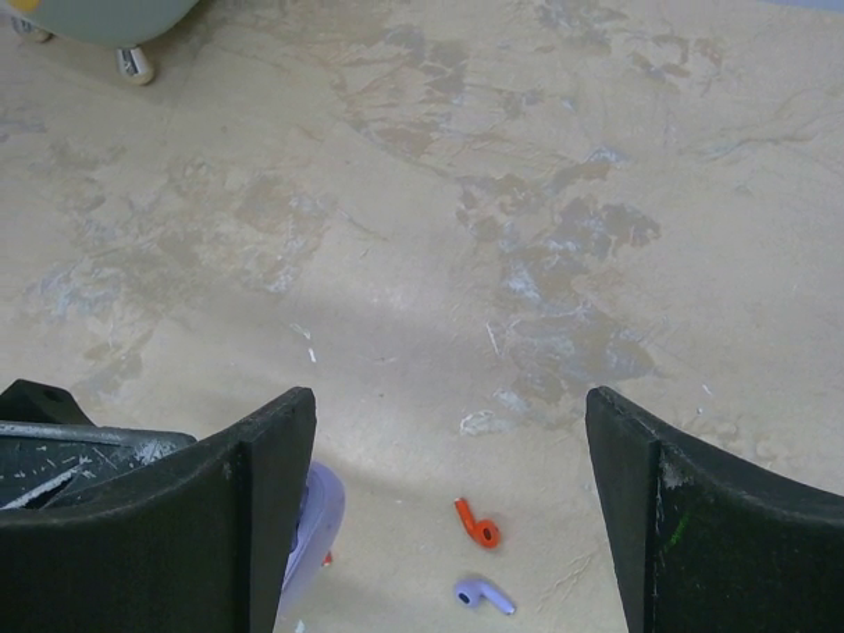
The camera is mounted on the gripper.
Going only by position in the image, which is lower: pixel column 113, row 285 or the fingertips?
the fingertips

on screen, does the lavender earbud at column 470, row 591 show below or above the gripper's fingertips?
below

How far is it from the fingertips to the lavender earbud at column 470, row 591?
18.1 centimeters

